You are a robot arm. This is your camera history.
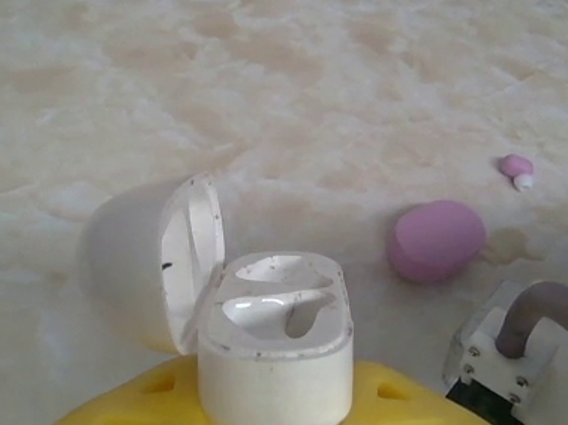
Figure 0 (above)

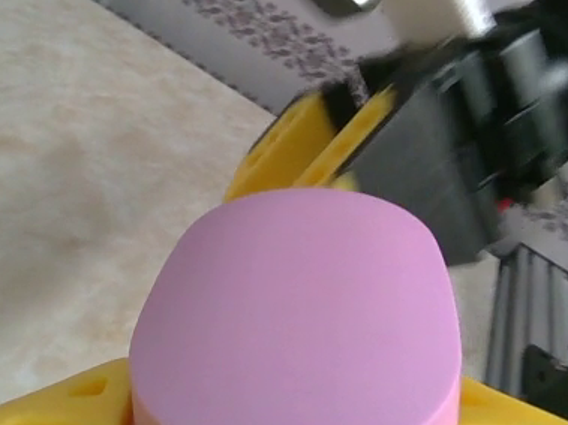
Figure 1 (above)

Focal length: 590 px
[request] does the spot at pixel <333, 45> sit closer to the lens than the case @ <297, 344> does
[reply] no
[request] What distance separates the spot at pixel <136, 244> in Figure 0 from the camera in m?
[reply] 0.071 m
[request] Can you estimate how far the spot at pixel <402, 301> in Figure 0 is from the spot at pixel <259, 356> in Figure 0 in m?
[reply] 0.282 m
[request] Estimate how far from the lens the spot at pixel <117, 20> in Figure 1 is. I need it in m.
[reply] 0.799 m
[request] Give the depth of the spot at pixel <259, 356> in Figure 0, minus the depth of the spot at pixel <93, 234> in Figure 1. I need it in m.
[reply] -0.416 m
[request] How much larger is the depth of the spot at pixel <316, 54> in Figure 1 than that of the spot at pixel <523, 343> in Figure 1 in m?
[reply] 0.166 m
